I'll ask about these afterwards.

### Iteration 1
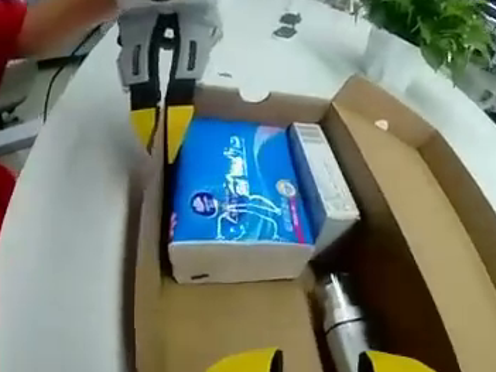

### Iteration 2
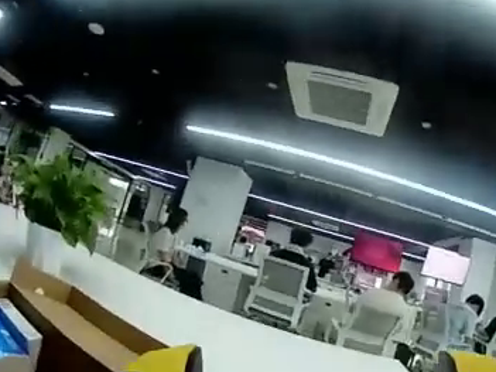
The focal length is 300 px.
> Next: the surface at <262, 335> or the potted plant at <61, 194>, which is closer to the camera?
the potted plant at <61, 194>
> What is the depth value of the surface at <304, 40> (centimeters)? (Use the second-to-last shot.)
73.3 cm
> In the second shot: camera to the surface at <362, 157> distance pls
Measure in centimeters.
354.2 cm
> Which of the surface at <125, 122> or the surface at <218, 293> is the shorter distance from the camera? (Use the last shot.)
the surface at <218, 293>
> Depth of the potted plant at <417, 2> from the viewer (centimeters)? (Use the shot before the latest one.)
45.7 cm
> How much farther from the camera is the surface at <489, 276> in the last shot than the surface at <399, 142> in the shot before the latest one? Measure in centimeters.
325.5 cm
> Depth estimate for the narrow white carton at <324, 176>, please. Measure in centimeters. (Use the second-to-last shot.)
23.4 cm
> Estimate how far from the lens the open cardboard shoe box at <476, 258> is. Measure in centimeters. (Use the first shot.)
22.1 cm
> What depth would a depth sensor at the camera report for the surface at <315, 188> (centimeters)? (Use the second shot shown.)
452.7 cm
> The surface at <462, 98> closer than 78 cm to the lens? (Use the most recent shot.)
no
